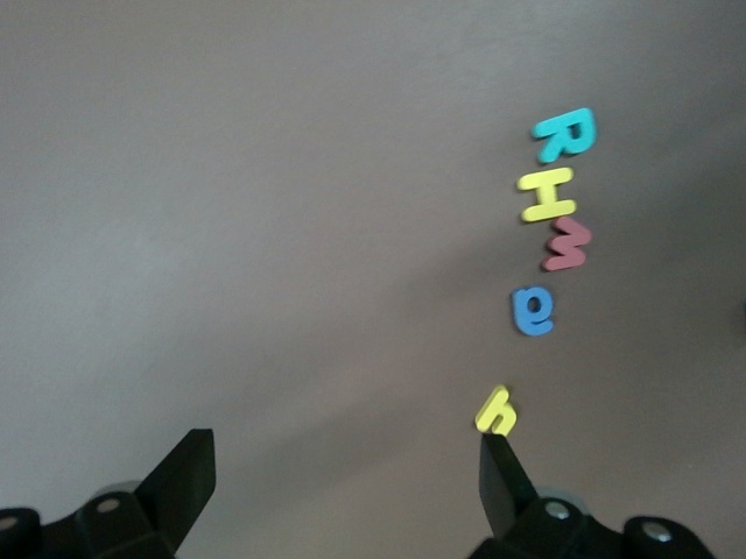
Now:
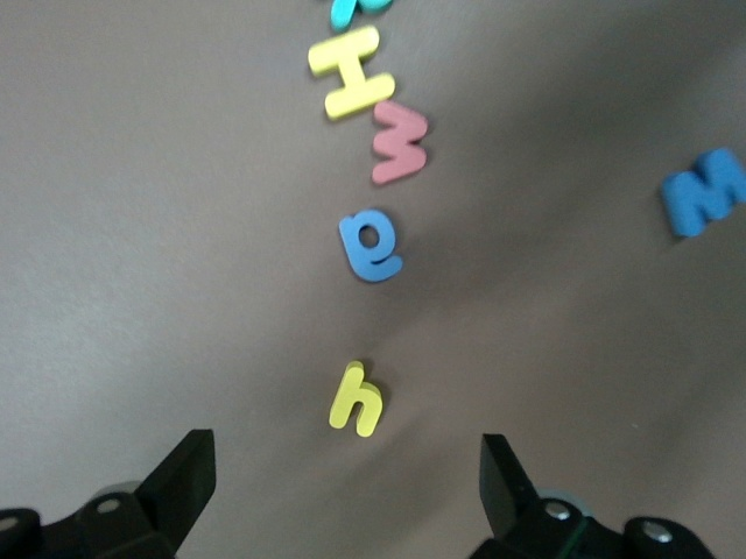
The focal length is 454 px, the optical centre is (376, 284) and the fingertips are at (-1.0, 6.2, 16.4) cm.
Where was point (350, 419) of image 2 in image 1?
[492, 425]
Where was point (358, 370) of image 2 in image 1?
[504, 393]
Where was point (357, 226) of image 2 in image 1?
[528, 296]
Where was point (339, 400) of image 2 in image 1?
[487, 411]
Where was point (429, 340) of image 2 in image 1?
[557, 381]
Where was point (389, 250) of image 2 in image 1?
[546, 316]
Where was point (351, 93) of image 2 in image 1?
[544, 208]
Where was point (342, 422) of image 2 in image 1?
[485, 426]
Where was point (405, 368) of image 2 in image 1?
[536, 397]
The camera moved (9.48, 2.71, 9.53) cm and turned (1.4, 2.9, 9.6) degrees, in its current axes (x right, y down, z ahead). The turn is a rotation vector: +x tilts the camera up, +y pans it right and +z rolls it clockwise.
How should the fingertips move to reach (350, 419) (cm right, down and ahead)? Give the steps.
Match in image 1: (492, 425)
Lens distortion: small
With the camera's turn undone = (492, 425) rotated by (-1.4, -2.9, -9.6) degrees = (491, 416)
Disparity in x = 491 - 350 = 141 px
Pixels from centre = 491 - 376 = 115 px
Depth = (focal length · move right - pixels from centre · move ahead) / disparity = (454 · 9.48 - 115 · 9.53) / 141 = (4303.92 - 1095.95) / 141 = 3207.97 / 141 = 22.8 cm
Right of the camera = (x - centre x) · depth / focal length = (350 - 376) · 22.8 / 454 = -1.3 cm
Down from the camera = (y - centre y) · depth / focal length = (419 - 284) · 22.8 / 454 = 6.8 cm
Offset = (right, down, depth) - fingertips = (-1.3, 6.8, 22.8) - (-1.0, 6.2, 16.4) = (-0.3, 0.6, 6.4) cm
Between the fingers? no
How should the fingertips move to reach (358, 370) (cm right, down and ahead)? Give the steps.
Match in image 1: (504, 393)
Lens distortion: small
With the camera's turn undone = (504, 393) rotated by (-1.4, -2.9, -9.6) degrees = (497, 382)
Disparity in x = 497 - 358 = 139 px
Pixels from centre = 497 - 376 = 121 px
Depth = (focal length · move right - pixels from centre · move ahead) / disparity = (454 · 9.48 - 121 · 9.53) / 139 = (4303.92 - 1153.13) / 139 = 3150.79 / 139 = 22.7 cm
Right of the camera = (x - centre x) · depth / focal length = (358 - 376) · 22.7 / 454 = -0.9 cm
Down from the camera = (y - centre y) · depth / focal length = (370 - 284) · 22.7 / 454 = 4.3 cm
Offset = (right, down, depth) - fingertips = (-0.9, 4.3, 22.7) - (-1.0, 6.2, 16.4) = (0.1, -1.9, 6.3) cm
Between the fingers? no
